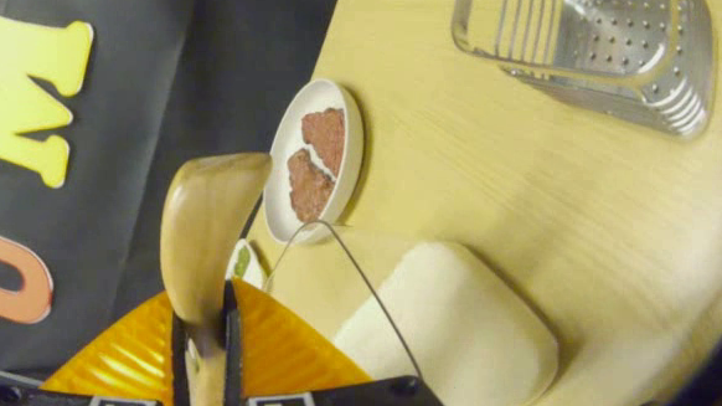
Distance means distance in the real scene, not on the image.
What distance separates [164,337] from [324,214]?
1.046 ft

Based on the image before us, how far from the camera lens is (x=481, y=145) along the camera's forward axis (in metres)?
0.283

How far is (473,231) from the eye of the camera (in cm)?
27.6

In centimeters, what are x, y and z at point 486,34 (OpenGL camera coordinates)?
(11.3, 13.9, -28.5)

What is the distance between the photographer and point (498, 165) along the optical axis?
10.52 inches

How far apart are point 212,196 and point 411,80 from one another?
12.06 inches

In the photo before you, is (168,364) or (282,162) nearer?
(168,364)

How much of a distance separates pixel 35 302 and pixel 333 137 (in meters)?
0.743

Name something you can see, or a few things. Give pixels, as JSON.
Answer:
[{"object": "metal chopstick holder", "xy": [588, 9]}]

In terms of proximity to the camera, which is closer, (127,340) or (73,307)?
(127,340)

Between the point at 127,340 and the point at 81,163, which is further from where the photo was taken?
the point at 81,163

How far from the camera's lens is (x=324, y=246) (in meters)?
0.435

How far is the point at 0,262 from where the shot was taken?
574mm

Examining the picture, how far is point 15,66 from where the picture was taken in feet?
1.551

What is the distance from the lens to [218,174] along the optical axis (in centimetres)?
10.2

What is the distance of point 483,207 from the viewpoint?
0.271m

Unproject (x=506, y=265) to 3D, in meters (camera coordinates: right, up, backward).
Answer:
(0.098, -0.048, -0.245)

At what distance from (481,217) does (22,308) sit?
2.914ft
